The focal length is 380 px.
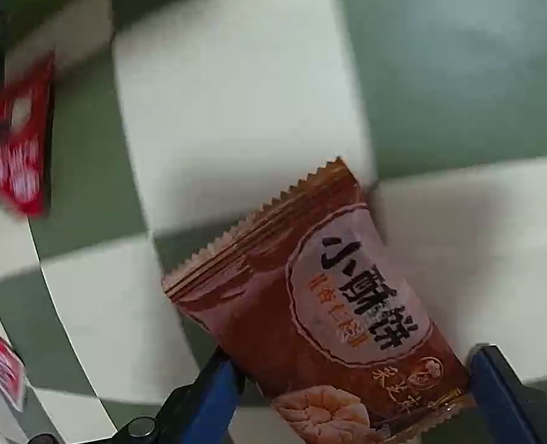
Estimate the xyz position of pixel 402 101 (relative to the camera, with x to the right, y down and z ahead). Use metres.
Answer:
(0.034, -0.034, 0.098)

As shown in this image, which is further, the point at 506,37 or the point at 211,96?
the point at 211,96

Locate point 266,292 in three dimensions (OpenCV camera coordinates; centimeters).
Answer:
(-0.2, 1.9, 10.4)

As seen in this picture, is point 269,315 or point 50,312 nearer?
point 269,315

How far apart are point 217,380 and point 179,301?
2.5 centimetres

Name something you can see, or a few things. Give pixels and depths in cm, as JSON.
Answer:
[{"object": "brown biscuit packet", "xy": [334, 326], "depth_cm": 10.2}, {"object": "green-and-cream checked table", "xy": [457, 37], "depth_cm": 8.8}]

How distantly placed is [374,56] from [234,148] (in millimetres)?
50

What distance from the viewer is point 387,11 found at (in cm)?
9.3

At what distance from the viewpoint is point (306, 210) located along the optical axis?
9.8 cm

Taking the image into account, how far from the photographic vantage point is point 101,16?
0.123 m

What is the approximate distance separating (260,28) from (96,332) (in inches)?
5.63

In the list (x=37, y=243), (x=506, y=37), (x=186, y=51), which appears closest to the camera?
(x=506, y=37)

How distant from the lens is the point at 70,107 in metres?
0.136

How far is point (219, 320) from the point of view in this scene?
0.355 ft

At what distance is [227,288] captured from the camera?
0.346 feet

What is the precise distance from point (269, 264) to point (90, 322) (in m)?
0.109

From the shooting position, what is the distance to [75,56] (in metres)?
0.130

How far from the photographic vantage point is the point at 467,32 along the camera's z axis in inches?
3.40
